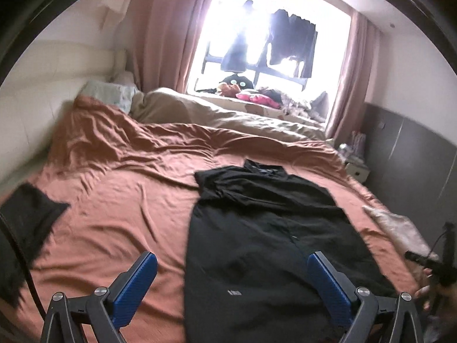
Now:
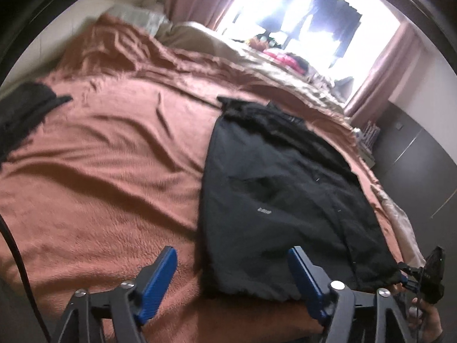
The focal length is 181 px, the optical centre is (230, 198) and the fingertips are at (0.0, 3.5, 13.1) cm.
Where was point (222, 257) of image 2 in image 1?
[199, 336]
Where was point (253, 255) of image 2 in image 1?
[226, 331]
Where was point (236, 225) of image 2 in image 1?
[211, 311]
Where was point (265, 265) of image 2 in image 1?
[235, 336]
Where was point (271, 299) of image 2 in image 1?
out of view
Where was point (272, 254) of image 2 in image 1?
[242, 326]
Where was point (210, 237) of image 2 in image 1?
[189, 325]
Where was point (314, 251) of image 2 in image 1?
[282, 315]
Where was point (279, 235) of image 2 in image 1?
[248, 311]
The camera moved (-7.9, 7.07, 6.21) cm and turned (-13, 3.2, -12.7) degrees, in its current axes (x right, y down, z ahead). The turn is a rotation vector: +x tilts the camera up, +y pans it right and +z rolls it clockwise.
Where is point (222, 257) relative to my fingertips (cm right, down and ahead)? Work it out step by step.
Same point in image 1: (199, 336)
Lens distortion: too large to triangulate
Depth by eye ≈ 15.9 cm
Right of the camera = (x - centre x) × depth / focal length = (222 - 230) × 15.9 / 181 = -0.7 cm
Down from the camera = (y - centre y) × depth / focal length = (257 - 198) × 15.9 / 181 = 5.2 cm
From the fingertips = (right, down, depth) - fingertips = (-0.7, 5.2, 15.9) - (0.0, 3.5, 13.1) = (-0.7, 1.7, 2.8) cm
Between the fingers? no
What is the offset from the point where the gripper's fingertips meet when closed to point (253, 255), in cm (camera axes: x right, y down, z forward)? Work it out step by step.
Same point in image 1: (226, 331)
Lens distortion: too large to triangulate
Depth by eye ≈ 17.9 cm
Right of the camera ≈ 2.5 cm
Down from the camera ≈ 5.9 cm
From the fingertips = (right, down, depth) - fingertips = (2.5, 5.9, 17.9) - (0.0, 3.5, 13.1) = (2.5, 2.4, 4.8) cm
Between the fingers? no
